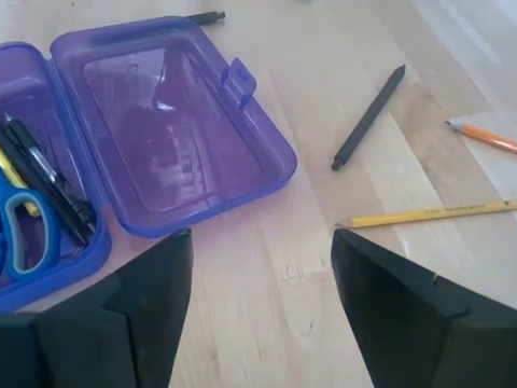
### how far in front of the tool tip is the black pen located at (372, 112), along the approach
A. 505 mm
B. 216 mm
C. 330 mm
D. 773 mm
B. 216 mm

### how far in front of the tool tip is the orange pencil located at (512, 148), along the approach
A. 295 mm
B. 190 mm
B. 190 mm

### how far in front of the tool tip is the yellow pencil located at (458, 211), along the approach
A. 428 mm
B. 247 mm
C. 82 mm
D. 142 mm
D. 142 mm

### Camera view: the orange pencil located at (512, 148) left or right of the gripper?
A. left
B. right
B. right

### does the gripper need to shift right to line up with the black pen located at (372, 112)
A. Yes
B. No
A. Yes

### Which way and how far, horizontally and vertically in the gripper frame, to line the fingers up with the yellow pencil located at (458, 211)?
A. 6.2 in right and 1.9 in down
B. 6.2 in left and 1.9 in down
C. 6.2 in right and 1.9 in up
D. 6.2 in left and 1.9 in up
A. 6.2 in right and 1.9 in down

